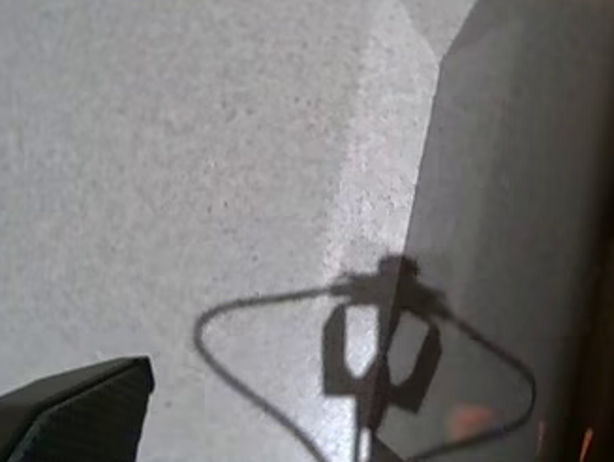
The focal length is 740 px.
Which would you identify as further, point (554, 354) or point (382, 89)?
point (382, 89)

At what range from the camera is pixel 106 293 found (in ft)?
1.869

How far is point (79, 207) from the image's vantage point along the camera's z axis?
1.922 feet

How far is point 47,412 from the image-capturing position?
0.087m

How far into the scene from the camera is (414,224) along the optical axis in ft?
1.714

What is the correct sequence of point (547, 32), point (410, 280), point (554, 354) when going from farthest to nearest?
point (410, 280) → point (547, 32) → point (554, 354)

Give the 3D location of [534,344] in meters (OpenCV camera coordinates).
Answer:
(0.068, 0.034, 0.214)

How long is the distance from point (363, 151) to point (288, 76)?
8.3 centimetres

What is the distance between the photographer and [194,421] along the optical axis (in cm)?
54.2

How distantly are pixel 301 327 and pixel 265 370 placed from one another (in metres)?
0.041

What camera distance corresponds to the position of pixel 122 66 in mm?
602

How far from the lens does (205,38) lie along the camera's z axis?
1.956ft

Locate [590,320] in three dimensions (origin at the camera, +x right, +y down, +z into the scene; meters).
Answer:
(0.073, 0.023, 0.184)

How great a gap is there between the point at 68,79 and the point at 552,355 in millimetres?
503

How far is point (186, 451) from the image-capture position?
53.9cm

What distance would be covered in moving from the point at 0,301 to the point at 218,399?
0.606 ft

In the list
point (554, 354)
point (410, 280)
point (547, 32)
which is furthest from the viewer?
point (410, 280)

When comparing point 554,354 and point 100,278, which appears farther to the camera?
point 100,278

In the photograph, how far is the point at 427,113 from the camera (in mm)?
563

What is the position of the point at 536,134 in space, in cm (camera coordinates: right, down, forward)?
(8.3, -3.5, 26.5)

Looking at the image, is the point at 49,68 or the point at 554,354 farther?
the point at 49,68

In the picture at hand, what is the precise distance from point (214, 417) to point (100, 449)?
1.506 feet

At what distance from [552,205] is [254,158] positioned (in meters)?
0.368
